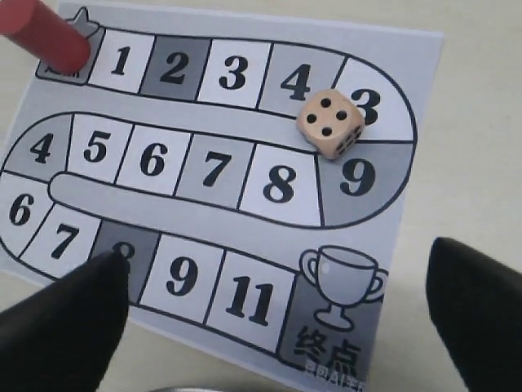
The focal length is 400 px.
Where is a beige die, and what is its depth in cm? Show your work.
Location: (330, 125)
Opposite edges: (307, 99), (352, 143)
Size in the image = √((352 - 307)² + (143 - 99)²) = 63 px
True size ≈ 3.6 cm
Depth = focal length · true size / size in the image = 400 · 3.6 / 63 = 22.9 cm
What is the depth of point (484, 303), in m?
0.091
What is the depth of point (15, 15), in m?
0.263
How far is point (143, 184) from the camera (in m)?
0.274
